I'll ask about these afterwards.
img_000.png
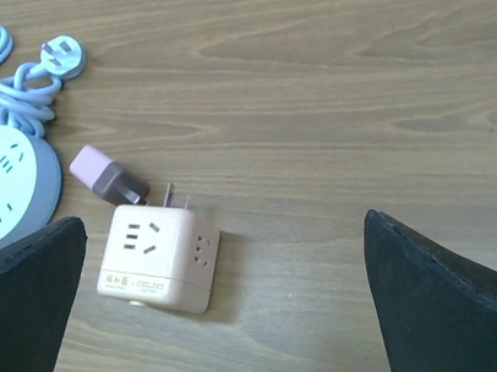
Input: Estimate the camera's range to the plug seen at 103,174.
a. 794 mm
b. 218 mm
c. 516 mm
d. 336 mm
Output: d.
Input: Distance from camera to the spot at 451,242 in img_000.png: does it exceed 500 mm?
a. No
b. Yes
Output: a.
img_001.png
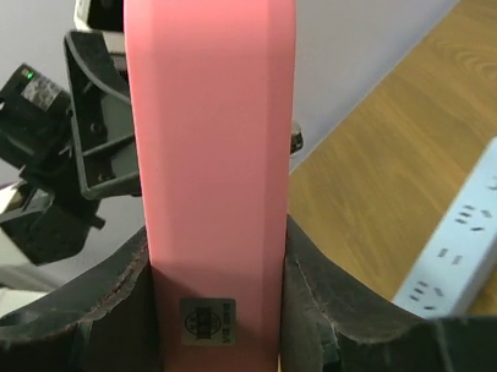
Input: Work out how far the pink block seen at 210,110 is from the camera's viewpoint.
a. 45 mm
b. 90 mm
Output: b.
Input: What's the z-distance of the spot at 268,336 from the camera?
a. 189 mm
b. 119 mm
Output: b.
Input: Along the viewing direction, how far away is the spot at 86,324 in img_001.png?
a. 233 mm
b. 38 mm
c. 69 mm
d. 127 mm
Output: c.
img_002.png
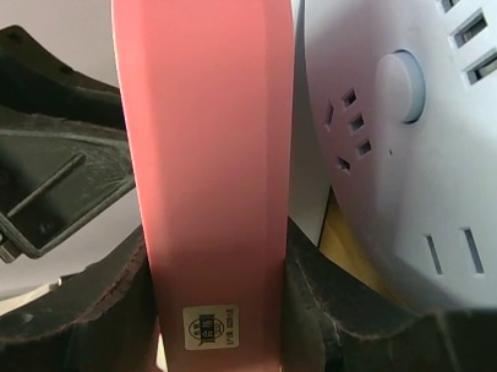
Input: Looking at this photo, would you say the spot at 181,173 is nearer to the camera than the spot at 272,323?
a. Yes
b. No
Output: a.
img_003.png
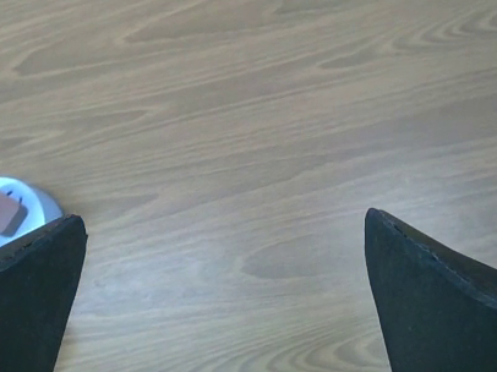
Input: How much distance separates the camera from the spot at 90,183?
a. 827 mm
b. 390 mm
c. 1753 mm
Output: b.
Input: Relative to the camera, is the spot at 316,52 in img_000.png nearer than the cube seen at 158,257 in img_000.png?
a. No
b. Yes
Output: a.
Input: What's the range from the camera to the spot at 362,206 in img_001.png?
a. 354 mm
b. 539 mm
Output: b.
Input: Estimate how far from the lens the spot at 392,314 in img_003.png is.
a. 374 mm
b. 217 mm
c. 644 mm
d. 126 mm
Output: d.
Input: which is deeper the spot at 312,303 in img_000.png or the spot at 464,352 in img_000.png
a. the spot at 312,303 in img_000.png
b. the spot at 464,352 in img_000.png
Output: a.
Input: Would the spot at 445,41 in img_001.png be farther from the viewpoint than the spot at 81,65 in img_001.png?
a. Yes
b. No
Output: a.
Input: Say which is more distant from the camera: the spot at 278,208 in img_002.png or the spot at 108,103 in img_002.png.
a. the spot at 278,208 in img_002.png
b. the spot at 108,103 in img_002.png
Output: b.
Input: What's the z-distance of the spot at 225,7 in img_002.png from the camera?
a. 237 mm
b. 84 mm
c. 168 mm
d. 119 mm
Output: b.
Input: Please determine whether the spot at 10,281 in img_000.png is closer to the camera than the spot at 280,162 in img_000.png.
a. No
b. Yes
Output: b.
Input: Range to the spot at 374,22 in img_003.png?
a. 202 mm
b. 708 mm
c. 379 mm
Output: c.
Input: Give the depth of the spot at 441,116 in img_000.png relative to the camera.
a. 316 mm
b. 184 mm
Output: a.
